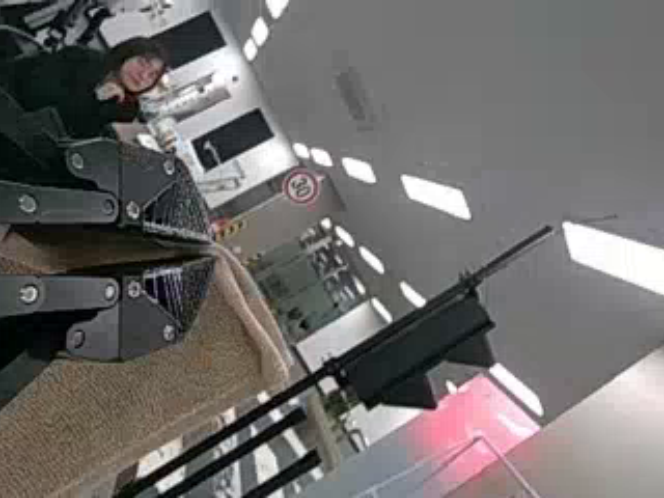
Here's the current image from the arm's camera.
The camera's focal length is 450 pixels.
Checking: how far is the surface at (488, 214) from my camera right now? About 3.69 m.
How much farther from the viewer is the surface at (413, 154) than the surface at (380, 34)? The surface at (413, 154) is 0.63 m farther back.
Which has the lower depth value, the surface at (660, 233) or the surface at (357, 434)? That's the surface at (660, 233).
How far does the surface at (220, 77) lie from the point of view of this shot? Around 8.17 m.
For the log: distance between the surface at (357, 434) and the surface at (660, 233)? I get 8.90 m.
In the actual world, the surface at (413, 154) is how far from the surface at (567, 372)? They're about 2.43 m apart.
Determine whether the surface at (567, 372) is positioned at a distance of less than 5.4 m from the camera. yes
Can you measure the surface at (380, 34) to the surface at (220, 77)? Around 5.10 m, point to point.
